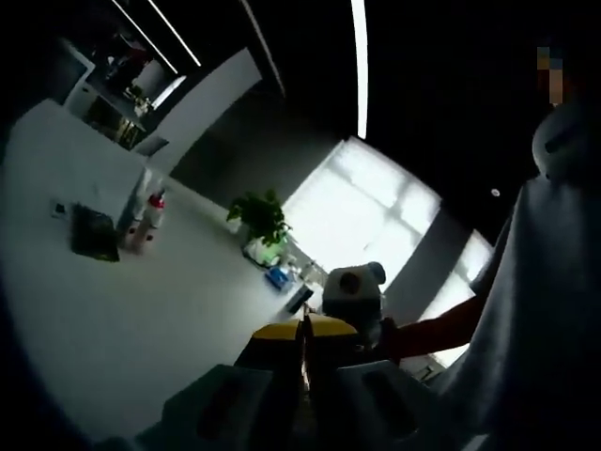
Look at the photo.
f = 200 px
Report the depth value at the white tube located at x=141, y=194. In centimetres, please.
Roughly 30.9 cm from the viewpoint.
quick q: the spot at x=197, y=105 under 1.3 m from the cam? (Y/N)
N
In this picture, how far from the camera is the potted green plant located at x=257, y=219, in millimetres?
Approximately 1161 mm.
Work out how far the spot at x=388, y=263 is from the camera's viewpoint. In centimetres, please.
That's 236.0 cm.
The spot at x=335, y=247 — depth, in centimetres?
It's 255.5 cm away.
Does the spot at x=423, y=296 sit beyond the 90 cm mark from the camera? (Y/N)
Y
